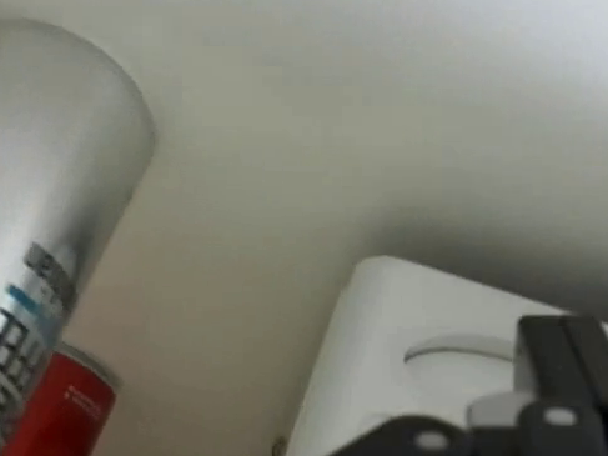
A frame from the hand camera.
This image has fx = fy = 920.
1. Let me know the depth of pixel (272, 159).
24.9 cm
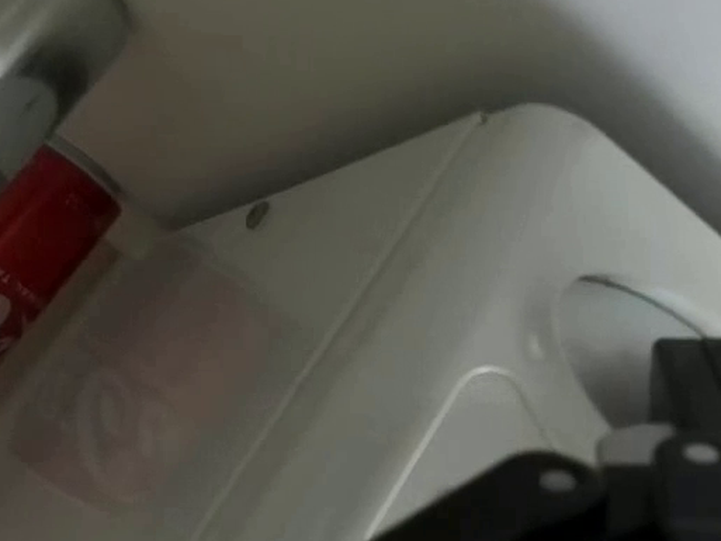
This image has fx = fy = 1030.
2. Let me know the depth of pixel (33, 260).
45.7 cm
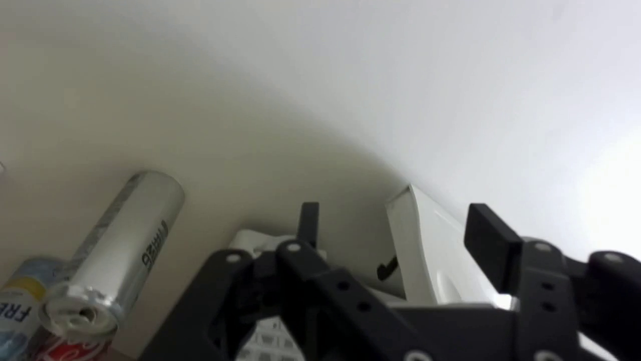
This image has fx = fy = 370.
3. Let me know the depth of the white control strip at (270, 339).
30.5 cm
